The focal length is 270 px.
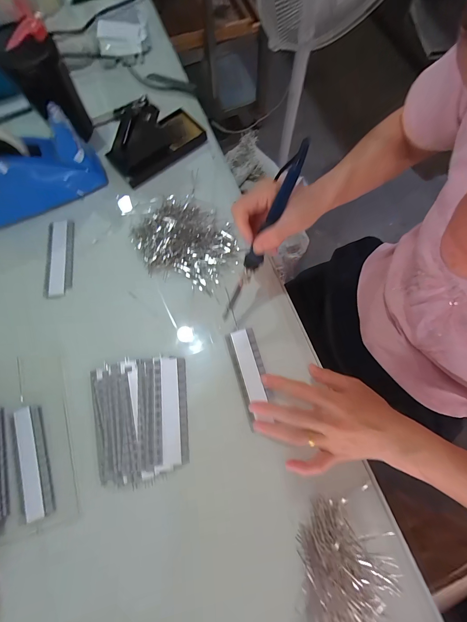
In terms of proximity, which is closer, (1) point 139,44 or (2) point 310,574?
(2) point 310,574

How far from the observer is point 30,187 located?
40.6cm

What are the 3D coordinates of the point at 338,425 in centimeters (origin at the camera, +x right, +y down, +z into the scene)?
(10.7, 11.7, 27.9)

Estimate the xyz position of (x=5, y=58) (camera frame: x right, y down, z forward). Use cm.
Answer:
(-28.7, -31.7, 34.3)

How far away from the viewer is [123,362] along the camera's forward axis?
361mm

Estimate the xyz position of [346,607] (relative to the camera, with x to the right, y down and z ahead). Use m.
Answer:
(0.116, 0.303, 0.279)

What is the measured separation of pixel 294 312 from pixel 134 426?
255 millimetres

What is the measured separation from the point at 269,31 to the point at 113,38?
33.3 centimetres

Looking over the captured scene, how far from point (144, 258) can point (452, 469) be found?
445mm

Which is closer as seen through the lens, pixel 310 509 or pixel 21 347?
pixel 310 509

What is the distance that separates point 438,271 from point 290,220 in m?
0.162

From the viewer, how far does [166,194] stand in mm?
447

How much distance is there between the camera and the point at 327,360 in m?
0.494

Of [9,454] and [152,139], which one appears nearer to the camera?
[9,454]

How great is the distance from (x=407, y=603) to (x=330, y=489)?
0.408 feet

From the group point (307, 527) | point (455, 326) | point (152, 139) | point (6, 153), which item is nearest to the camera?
point (455, 326)

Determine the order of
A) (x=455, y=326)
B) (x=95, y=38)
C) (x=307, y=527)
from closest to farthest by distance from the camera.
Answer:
(x=455, y=326) → (x=307, y=527) → (x=95, y=38)

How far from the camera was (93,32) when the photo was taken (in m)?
0.528

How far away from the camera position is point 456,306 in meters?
0.264

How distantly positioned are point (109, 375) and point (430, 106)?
0.498 meters

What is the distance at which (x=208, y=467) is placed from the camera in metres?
0.344

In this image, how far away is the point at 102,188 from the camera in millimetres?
450

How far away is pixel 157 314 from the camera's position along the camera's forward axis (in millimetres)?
389
